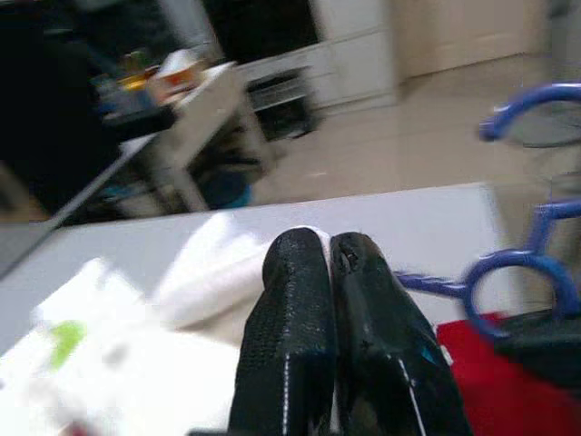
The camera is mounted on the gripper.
farther target (the spot at pixel 123,70, the spot at pixel 73,87) ... The spot at pixel 123,70
further back: the spot at pixel 323,250 or the spot at pixel 124,73 ... The spot at pixel 124,73
the spot at pixel 72,297 camera range ... 0.49 m
the spot at pixel 223,215 camera range ... 0.54 m
